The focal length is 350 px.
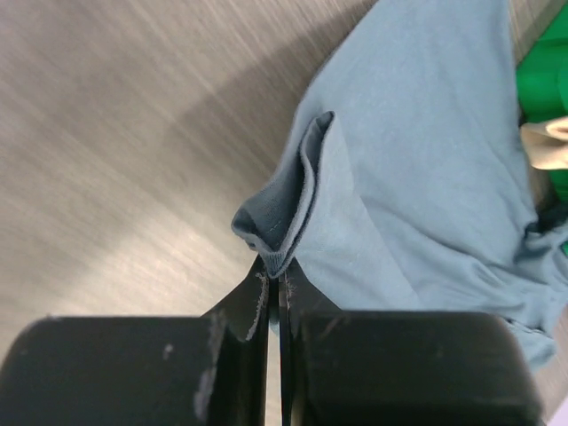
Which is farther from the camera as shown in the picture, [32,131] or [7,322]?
[7,322]

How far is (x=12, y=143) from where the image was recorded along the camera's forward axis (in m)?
0.178

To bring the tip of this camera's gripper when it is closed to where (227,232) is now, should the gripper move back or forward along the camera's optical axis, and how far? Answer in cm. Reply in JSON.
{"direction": "forward", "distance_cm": 9.8}

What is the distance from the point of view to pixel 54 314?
211 millimetres

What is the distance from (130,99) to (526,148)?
0.365 m

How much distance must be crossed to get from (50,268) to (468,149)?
0.354m

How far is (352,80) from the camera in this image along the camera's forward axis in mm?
251

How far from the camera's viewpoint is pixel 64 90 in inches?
7.14

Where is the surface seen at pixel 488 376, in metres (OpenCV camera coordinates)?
(0.018, 0.014, 0.030)

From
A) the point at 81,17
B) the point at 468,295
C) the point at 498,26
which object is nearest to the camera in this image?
the point at 81,17

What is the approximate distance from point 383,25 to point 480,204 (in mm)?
219

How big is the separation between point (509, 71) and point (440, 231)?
6.37 inches

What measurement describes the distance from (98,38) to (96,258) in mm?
125

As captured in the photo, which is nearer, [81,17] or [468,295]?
[81,17]

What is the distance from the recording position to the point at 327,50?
24.3 cm

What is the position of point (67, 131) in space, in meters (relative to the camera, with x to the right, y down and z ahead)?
(-0.118, -0.045, 0.187)

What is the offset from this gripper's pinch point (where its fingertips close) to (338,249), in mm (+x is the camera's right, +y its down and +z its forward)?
(45, 9, 120)

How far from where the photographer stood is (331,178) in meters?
0.245

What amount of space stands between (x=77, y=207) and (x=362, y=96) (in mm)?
205

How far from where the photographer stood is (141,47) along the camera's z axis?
0.192 meters

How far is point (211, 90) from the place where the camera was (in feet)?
0.706

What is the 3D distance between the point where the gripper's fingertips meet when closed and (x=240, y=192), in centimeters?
10.4

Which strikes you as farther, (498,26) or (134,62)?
(498,26)

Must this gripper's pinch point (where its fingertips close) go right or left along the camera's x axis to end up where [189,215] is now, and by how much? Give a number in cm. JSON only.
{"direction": "left", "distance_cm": 6.0}

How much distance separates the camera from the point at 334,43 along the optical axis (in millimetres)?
244

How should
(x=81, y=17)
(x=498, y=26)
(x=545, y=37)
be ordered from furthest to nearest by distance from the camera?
(x=545, y=37), (x=498, y=26), (x=81, y=17)

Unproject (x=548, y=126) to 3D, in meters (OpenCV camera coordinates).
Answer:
(0.243, -0.081, 0.316)
